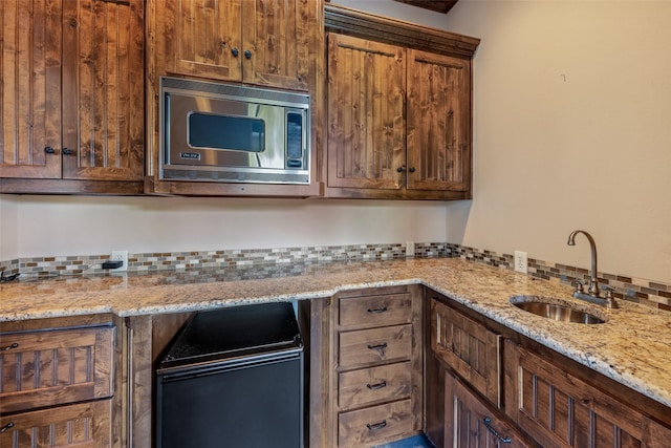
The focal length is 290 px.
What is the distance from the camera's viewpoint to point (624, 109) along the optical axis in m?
1.19

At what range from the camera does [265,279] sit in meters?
1.56

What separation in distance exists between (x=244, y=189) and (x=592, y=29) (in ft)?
5.86

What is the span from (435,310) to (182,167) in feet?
4.80

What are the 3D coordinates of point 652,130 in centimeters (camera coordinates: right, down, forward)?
(121, -36, 110)

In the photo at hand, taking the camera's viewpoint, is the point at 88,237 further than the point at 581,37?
Yes

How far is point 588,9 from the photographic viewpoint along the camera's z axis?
1.32 meters

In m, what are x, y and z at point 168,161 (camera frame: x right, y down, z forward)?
(-0.80, -0.30, 1.38)

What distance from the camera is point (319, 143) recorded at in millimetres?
1644

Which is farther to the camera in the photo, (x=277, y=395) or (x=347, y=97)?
(x=347, y=97)

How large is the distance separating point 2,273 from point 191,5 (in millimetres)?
1665

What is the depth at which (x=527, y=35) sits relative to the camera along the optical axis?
1621mm

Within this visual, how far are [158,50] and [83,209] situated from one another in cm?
102

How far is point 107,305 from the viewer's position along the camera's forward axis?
3.69 feet

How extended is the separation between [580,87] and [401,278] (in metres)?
1.25

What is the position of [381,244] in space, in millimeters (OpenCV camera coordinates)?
(353, 162, 2232)

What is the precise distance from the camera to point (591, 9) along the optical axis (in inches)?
51.4

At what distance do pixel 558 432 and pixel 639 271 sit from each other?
0.77m

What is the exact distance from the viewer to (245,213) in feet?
6.41

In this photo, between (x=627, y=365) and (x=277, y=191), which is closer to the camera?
(x=627, y=365)

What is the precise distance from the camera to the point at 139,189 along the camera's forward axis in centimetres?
149

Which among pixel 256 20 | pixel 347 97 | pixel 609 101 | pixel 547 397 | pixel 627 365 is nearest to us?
pixel 627 365

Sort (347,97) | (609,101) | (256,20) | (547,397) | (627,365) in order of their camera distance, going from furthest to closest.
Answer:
(347,97) → (256,20) → (609,101) → (547,397) → (627,365)
